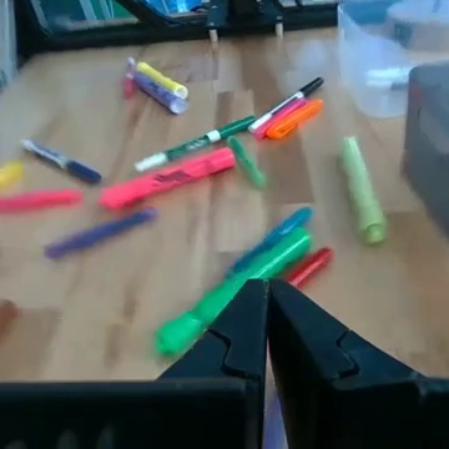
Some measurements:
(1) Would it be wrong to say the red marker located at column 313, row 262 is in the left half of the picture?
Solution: yes
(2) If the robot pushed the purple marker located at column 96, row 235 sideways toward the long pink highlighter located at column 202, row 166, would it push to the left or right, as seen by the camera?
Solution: right
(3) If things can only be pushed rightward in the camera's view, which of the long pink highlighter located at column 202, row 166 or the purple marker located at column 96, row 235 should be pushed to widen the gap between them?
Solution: the long pink highlighter
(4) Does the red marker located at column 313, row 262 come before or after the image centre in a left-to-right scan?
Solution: after
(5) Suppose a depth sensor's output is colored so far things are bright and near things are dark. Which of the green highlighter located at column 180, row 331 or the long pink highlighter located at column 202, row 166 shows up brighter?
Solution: the long pink highlighter
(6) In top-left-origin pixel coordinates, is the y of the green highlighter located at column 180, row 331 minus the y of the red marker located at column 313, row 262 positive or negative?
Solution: positive
